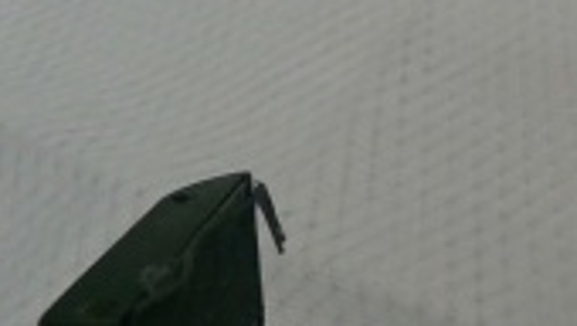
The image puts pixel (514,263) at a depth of 0.179 m.
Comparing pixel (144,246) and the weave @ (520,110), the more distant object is the weave @ (520,110).
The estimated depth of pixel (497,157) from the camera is 0.197 m.
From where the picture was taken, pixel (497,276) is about 0.178 m away.
